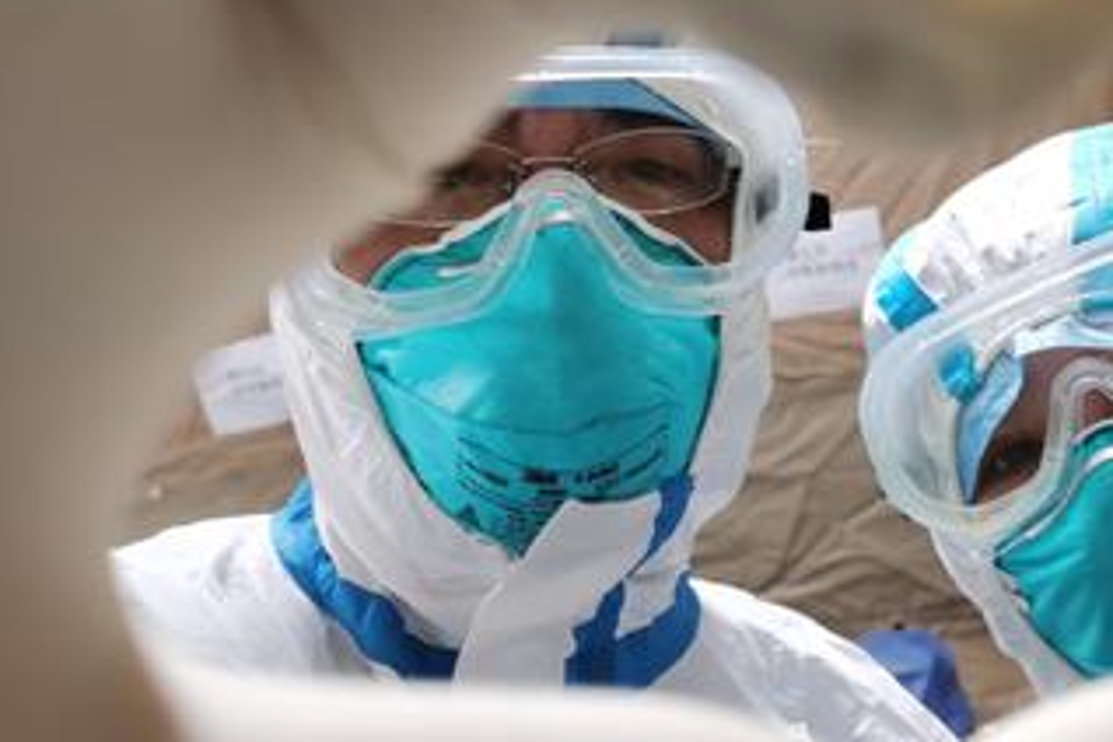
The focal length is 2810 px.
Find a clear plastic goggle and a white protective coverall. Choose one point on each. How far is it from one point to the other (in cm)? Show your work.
Clear plastic goggle: at (596, 176), depth ≈ 106.3 cm
White protective coverall: at (498, 603), depth ≈ 103.0 cm
Offset across the image ≈ 16.0 cm
Depth offset = 106.3 - 103.0 = 3.3 cm
Distance = sqrt(offset across the image^2 + depth offset^2) = sqrt(16.0^2 + 3.3^2) = 16.3 cm
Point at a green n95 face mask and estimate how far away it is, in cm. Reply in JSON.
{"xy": [540, 386], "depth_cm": 99.3}
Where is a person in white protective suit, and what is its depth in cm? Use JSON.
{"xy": [544, 421], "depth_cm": 99.6}
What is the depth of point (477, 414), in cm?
99.7
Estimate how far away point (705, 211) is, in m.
1.085
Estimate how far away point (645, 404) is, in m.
1.021
